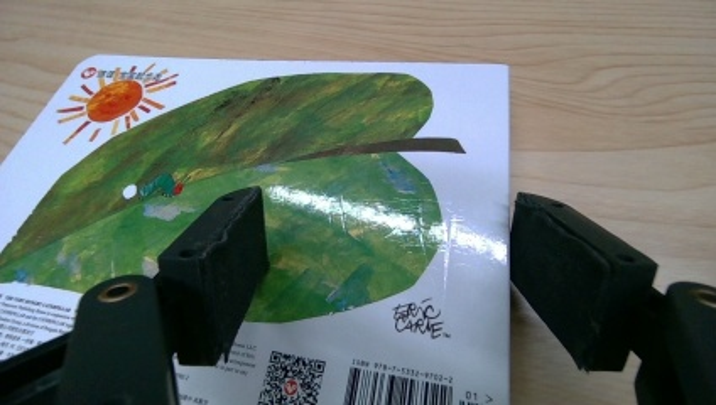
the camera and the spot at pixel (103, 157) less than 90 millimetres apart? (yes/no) no
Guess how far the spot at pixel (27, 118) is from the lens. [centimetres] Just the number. 16.7
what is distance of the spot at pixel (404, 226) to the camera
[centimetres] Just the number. 9.7
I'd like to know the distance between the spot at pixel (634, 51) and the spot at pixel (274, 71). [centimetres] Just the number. 14.3
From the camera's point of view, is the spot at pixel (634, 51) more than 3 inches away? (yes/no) yes
